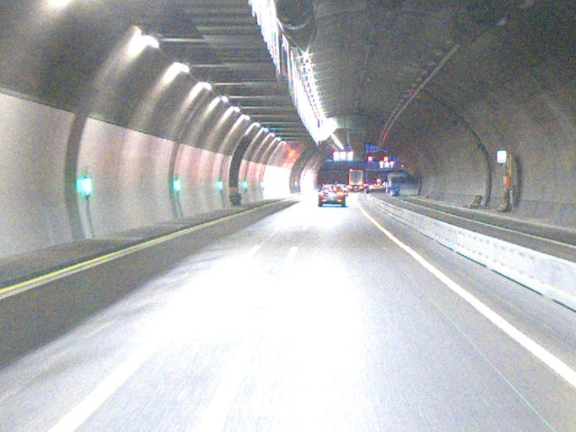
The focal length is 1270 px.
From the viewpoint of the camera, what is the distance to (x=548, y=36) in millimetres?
43068

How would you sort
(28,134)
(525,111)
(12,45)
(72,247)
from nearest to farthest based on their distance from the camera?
(12,45), (28,134), (72,247), (525,111)

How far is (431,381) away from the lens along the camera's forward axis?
10.0 metres

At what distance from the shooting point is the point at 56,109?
2865cm

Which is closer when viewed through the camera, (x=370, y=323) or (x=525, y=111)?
(x=370, y=323)

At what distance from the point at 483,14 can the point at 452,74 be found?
80.5ft

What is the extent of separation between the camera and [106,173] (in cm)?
3643

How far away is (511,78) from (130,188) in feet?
70.8

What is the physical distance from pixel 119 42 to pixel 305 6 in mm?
12865

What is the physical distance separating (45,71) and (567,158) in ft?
109

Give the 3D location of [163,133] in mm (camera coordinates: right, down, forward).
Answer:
(-4519, -2866, 46236)

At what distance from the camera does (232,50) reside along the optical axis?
119 ft

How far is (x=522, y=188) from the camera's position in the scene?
6831cm

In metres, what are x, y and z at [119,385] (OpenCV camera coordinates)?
(-1.28, 1.24, 9.84)

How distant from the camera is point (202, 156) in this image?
61.7 meters

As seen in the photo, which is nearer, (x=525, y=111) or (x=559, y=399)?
(x=559, y=399)

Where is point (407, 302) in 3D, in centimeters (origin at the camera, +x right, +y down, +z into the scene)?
(158, 109, 1674)

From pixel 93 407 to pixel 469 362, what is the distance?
3.63 m

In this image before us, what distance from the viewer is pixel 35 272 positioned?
2100 centimetres

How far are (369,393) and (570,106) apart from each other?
41.6 meters

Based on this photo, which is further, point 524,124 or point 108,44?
point 524,124

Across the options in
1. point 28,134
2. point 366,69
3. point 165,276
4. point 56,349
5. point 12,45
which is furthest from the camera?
point 366,69

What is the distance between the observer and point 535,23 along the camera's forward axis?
139ft
